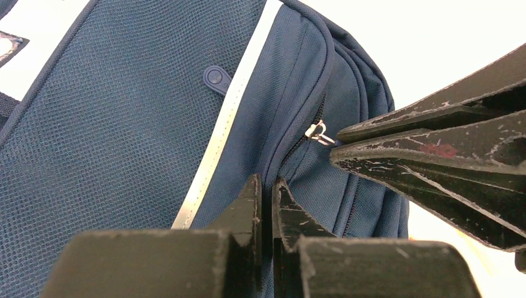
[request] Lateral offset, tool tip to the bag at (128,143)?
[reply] 7.4 centimeters left
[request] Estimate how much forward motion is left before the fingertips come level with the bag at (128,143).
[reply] 1.2 centimeters
